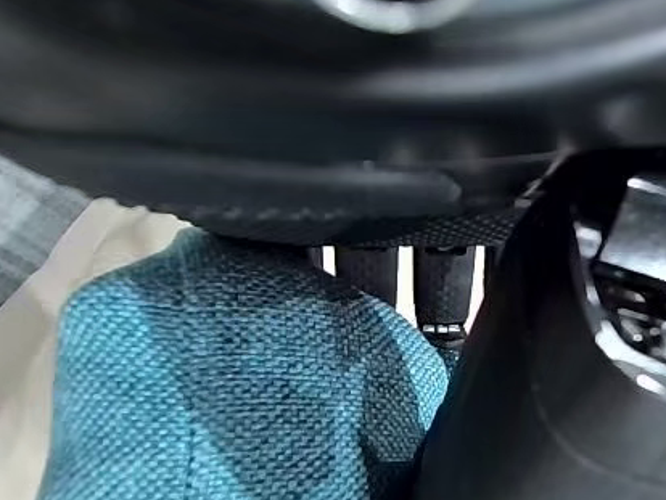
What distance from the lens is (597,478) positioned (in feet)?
0.162

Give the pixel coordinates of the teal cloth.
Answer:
(227, 489)

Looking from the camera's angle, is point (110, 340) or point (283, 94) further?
point (110, 340)

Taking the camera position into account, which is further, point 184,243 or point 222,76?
point 184,243

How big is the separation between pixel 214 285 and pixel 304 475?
3.1 centimetres

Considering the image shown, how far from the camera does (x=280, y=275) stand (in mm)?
80

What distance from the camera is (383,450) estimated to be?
71mm

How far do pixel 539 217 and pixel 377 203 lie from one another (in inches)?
0.87

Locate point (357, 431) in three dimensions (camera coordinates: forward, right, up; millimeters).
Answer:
(71, 4, -27)

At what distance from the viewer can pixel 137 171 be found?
0.199 ft

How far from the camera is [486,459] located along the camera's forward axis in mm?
59

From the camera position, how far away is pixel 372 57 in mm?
49

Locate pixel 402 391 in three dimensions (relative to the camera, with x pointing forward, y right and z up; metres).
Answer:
(0.076, 0.011, -0.023)

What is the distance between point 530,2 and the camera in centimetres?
4.5

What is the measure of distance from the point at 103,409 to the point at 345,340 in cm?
3.4

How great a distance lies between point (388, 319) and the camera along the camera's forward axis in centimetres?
8.2
